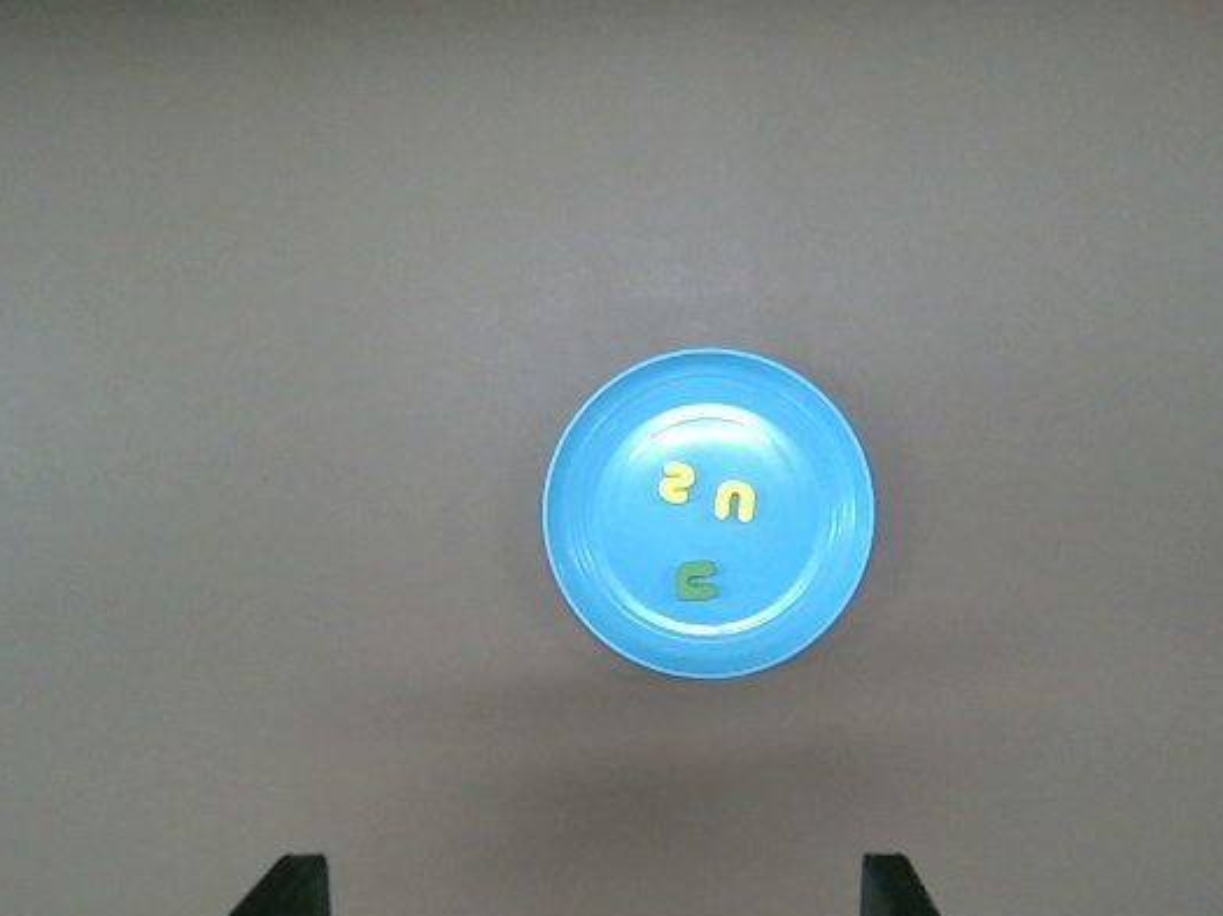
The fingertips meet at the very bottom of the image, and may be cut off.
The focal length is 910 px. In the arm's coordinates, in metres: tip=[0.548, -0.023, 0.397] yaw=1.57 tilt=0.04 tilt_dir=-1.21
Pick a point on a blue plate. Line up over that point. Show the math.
Blue plate: at (707, 488)
Where the gripper would land: (663, 567)
Offset right in the image: about 0.028 m
Offset up in the image: about 0.049 m
Image right, in the arm's axes = (cos(yaw), sin(yaw)) = (cos(1.57), sin(1.57)) = (0.001, 1.000)
Image up, in the arm's axes = (-sin(yaw), cos(yaw)) = (-1.000, 0.001)
Move = offset right * image right + offset up * image up = 0.028 * (0.001, 1.000) + 0.049 * (-1.000, 0.001) = (-0.049, 0.028) m
Goal = tip + move = (0.548, -0.023) + (-0.049, 0.028) = (0.499, 0.005) m
Length of the move = sqrt((-0.049)^2 + 0.028^2) = 0.056 m
Lined up before the move (within 0.02 m)? 0.056 >= 0.02, so no
